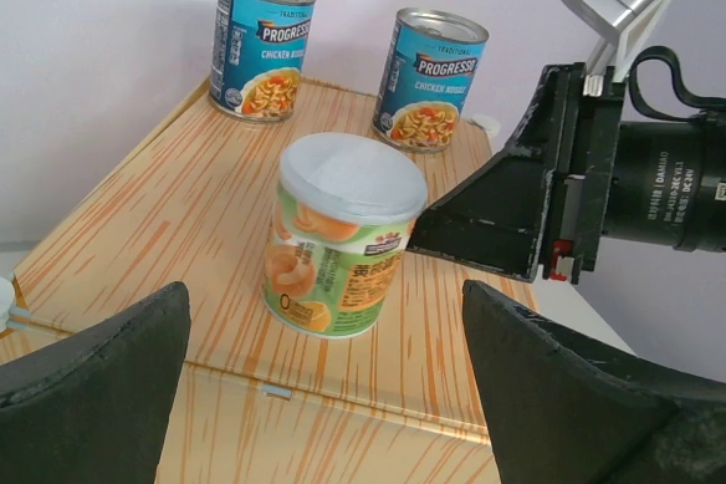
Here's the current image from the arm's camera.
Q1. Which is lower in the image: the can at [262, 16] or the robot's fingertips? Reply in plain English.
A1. In the image, the robot's fingertips appear lower than the can at [262, 16].

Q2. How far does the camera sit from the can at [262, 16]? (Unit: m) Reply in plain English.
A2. Depth: 0.400 m.

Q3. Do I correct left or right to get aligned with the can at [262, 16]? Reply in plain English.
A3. It's left for the can at [262, 16].

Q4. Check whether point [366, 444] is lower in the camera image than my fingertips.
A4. Yes.

